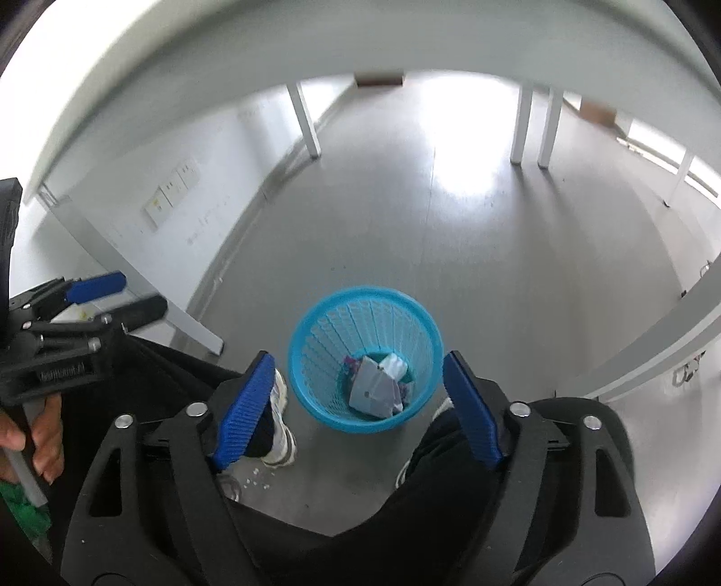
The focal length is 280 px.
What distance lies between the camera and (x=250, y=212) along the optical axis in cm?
107.9

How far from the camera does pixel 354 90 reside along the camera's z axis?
1973 mm

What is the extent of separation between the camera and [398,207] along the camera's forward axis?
0.997 m

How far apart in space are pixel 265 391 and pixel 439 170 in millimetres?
1197

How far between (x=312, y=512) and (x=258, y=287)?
0.705m

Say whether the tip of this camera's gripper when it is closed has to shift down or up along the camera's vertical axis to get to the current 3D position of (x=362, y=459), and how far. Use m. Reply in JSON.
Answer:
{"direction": "down", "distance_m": 0.365}

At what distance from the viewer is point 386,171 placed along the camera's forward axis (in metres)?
1.138

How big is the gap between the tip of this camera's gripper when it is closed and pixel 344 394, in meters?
0.574

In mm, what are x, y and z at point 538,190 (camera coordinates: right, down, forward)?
(765, -403, 943)

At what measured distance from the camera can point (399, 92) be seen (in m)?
1.796

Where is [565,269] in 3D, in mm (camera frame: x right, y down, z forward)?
(680, -54, 724)

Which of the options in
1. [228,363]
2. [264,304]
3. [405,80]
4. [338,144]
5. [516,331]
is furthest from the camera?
[405,80]

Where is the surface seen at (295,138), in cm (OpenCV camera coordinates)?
(-33.4, -79.7, 131.8)

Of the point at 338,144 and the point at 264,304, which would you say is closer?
the point at 264,304

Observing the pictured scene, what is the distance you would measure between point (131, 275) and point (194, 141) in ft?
1.714

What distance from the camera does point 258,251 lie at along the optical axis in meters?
0.992

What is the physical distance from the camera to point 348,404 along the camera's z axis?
63.1cm

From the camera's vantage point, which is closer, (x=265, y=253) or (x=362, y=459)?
(x=362, y=459)

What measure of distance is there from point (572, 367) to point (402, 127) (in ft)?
4.711

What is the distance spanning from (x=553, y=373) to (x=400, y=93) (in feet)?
7.050

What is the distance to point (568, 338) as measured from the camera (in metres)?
0.607

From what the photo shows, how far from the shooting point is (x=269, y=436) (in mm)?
509

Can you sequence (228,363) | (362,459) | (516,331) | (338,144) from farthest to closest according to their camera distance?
(338,144) > (228,363) > (516,331) > (362,459)

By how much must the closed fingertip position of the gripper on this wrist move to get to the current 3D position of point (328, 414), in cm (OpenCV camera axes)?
(-4.7, 16.8, 27.7)

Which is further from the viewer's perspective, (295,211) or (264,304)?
(295,211)

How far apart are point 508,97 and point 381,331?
2.242 metres

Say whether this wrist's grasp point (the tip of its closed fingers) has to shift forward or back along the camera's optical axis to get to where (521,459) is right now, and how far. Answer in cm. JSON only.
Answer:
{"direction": "back", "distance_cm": 7.5}
